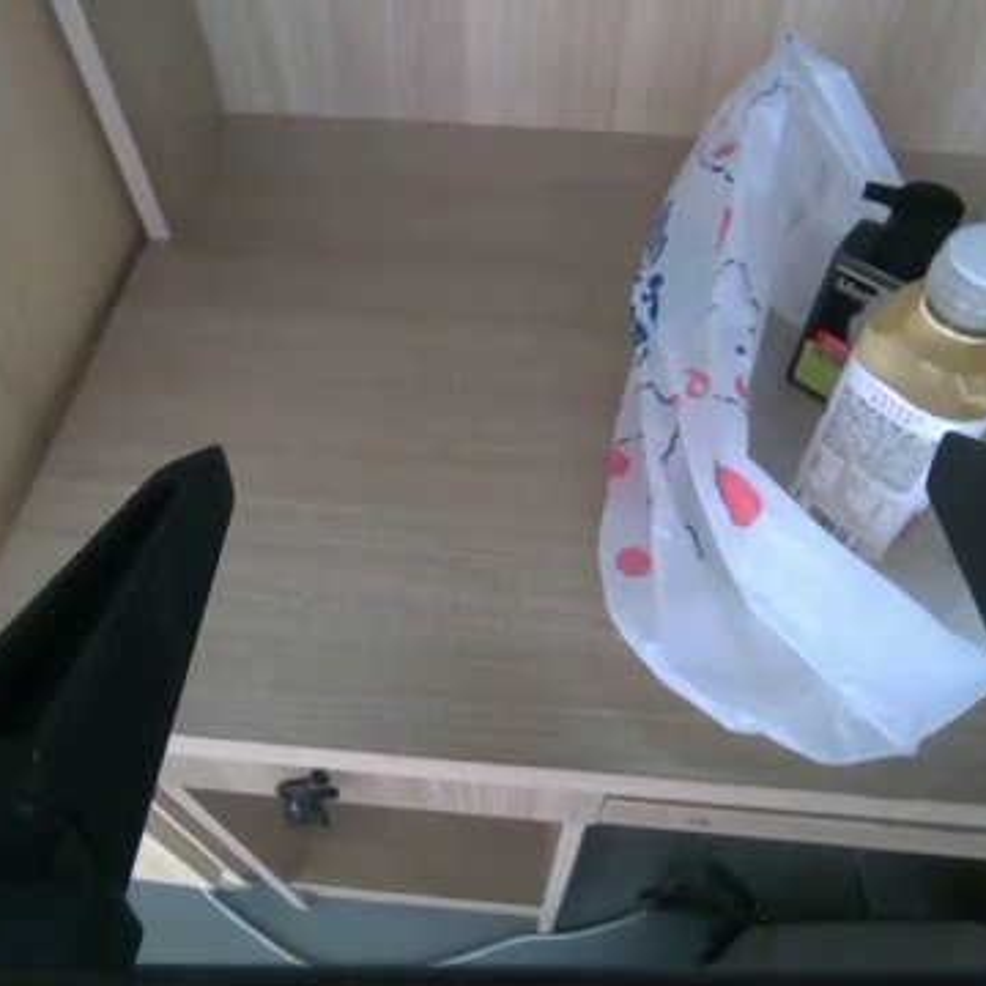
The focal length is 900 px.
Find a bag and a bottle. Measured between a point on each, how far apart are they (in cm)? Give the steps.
Bag: at (787, 639), depth ≈ 38.0 cm
Bottle: at (940, 365), depth ≈ 34.7 cm
Gap in the image plane ≈ 12.1 cm
Depth gap = 38.0 − 34.7 = 3.3 cm
Straight-line distance = √(gap in the image plane² + depth gap²) = √(12.1² + 3.3²) = 12.5 cm
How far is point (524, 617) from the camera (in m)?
0.441
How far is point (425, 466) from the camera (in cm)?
49.0
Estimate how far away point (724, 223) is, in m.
0.425
